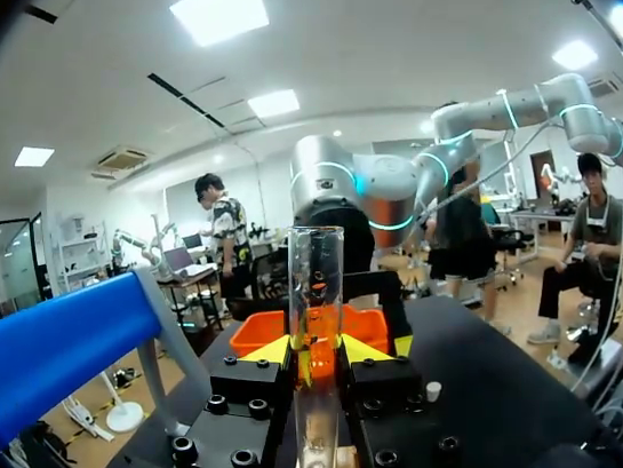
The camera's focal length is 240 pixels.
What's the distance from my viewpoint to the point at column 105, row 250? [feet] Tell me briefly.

It's about 11.1 ft away.

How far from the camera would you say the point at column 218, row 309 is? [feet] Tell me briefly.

Looks like 8.5 ft.

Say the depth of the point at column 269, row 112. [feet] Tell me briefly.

9.9 ft.

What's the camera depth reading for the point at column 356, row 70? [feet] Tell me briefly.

Roughly 7.5 ft.

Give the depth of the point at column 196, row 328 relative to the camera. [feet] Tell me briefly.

It's 7.1 ft away.

